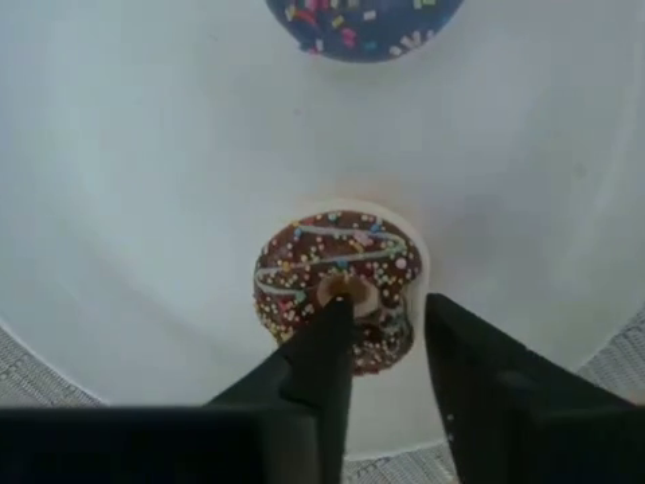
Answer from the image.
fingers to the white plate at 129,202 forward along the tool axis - 2.5 cm
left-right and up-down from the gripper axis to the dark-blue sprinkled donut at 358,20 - 1.0 cm left / 6.6 cm up
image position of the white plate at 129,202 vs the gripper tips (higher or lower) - higher
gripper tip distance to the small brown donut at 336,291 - 1.8 cm
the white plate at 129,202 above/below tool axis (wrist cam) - 2.3 cm up
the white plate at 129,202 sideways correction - 7.6 cm left
